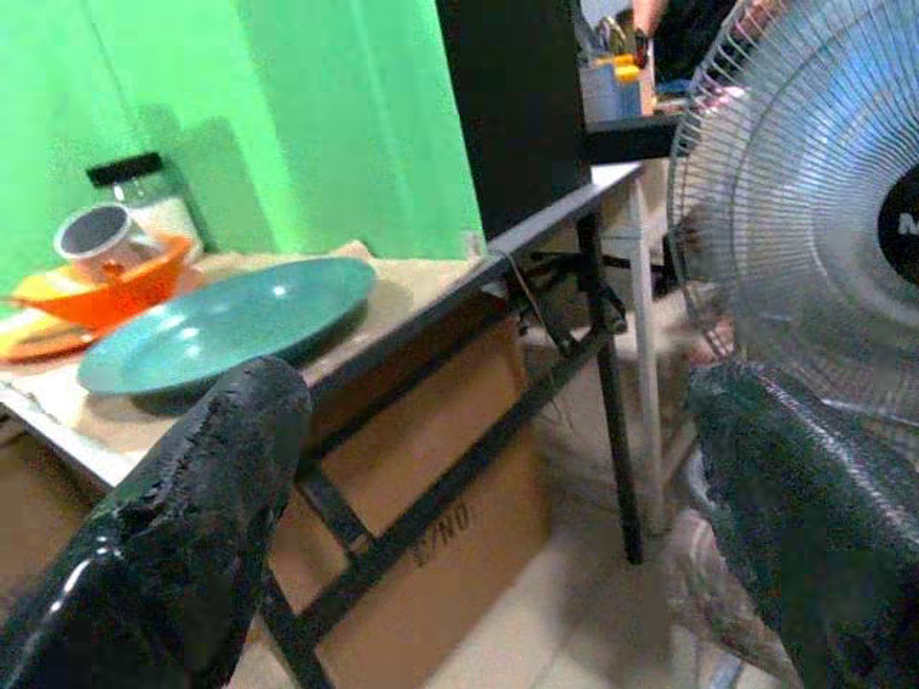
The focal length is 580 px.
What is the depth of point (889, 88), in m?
0.365
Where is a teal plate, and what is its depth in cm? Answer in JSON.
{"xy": [276, 309], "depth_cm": 51.6}
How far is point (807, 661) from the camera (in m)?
0.070
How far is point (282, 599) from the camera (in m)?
0.472
